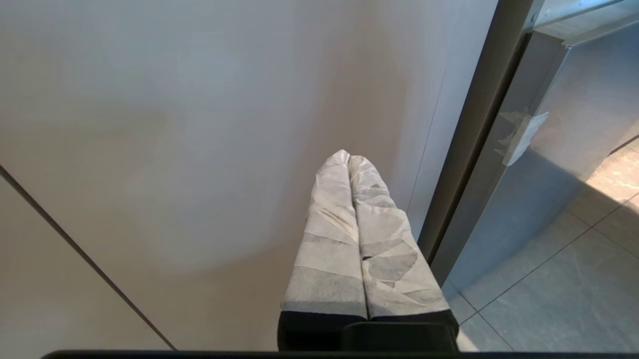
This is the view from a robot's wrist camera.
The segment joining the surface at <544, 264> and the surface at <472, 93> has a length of 87.1 cm.
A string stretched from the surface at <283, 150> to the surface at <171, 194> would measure 12.6 cm.
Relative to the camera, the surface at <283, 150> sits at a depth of 37.1 cm.
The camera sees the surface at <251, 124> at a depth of 32.6 cm.
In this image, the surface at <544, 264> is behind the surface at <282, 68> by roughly 78.8 cm.
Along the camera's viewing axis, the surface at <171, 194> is 32.8 cm out.
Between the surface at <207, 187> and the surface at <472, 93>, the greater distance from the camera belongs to the surface at <472, 93>.
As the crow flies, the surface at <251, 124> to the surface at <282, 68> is 6.2 cm.
